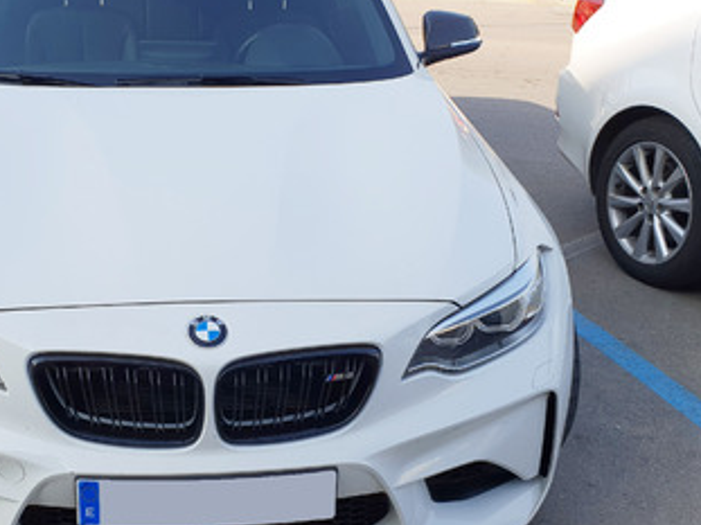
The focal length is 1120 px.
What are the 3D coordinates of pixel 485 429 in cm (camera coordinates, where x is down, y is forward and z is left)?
(38, 264, -30)

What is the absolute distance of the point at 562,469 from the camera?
3493 mm

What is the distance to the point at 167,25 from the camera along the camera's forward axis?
3.75 m

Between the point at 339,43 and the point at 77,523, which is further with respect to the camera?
the point at 339,43

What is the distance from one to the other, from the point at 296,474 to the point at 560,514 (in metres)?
1.10

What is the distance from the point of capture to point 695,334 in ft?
15.0

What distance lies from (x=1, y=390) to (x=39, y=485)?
0.22m

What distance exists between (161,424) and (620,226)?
3.10 metres

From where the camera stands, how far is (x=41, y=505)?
247cm

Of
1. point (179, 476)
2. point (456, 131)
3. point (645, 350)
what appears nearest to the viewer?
point (179, 476)

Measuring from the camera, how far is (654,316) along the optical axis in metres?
4.72

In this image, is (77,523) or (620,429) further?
(620,429)

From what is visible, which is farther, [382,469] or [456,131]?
[456,131]

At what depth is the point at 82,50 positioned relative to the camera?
11.9 ft

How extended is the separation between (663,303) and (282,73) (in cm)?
211

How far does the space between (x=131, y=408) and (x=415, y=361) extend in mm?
641

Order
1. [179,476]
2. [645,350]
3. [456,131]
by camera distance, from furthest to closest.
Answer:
[645,350] > [456,131] > [179,476]

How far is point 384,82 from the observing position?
362cm

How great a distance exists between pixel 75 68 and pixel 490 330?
1654 millimetres

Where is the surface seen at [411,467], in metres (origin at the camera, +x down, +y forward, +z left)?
(0.45, 2.55, -0.13)

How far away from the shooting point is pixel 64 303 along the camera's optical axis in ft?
7.98

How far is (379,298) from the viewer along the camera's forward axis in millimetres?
2561

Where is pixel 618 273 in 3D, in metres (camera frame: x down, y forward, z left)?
(0.04, 5.15, -1.17)
